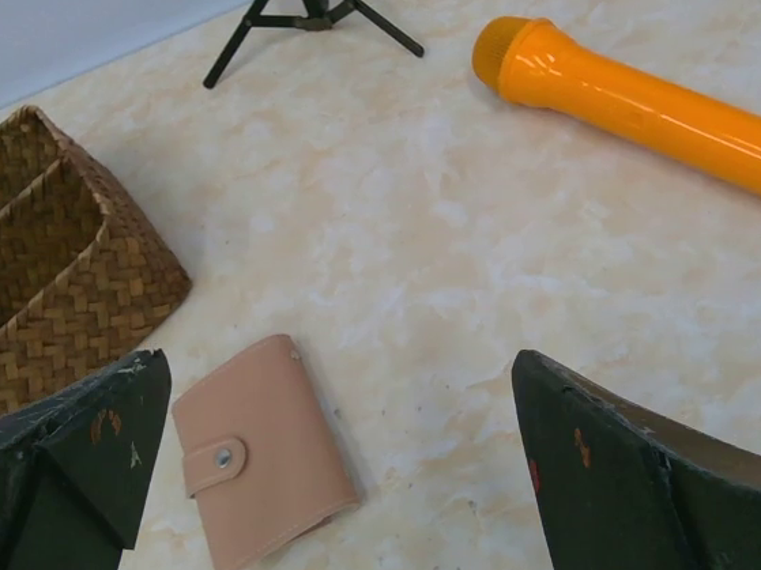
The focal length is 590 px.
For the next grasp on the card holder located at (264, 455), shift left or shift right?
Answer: I'm going with left.
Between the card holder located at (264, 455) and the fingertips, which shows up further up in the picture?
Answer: In the picture, the fingertips appear further up.
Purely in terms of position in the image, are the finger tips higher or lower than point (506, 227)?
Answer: The finger tips are lower in the image.
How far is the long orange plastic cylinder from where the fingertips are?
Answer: That's about 0.238 m.
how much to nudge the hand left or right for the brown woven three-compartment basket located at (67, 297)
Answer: 0.158 m to the left to line up with the brown woven three-compartment basket.
